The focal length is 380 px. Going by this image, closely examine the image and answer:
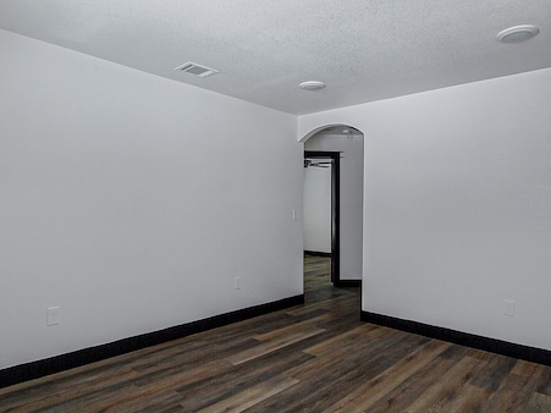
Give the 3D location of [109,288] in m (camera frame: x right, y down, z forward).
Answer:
(-1.44, 0.71, 3.27)

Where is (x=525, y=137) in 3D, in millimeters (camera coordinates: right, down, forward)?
(2248, -620, 3383)

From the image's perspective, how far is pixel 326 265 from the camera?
8.25m

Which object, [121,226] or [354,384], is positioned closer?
[354,384]

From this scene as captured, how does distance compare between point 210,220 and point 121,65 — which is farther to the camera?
point 210,220

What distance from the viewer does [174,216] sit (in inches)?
148

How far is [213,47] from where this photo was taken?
2.92m

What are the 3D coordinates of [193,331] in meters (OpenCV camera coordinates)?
(-0.85, 1.30, 3.91)

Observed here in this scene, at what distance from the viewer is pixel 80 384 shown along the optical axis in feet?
9.15

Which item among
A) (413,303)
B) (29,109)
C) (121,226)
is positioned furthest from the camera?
(413,303)

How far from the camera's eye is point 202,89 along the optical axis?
401 centimetres

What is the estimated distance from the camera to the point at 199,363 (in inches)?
126

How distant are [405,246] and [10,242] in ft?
12.0

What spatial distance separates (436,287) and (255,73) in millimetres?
2818

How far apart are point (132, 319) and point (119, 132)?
169cm

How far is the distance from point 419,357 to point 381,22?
2.79 m

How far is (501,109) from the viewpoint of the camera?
3514 mm

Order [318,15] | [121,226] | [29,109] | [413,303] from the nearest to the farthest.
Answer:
[318,15]
[29,109]
[121,226]
[413,303]

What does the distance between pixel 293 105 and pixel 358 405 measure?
11.0 feet

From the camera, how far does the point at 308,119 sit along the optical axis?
507cm

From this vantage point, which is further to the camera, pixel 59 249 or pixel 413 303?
pixel 413 303

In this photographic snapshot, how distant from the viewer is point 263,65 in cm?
328

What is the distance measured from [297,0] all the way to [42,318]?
290 cm
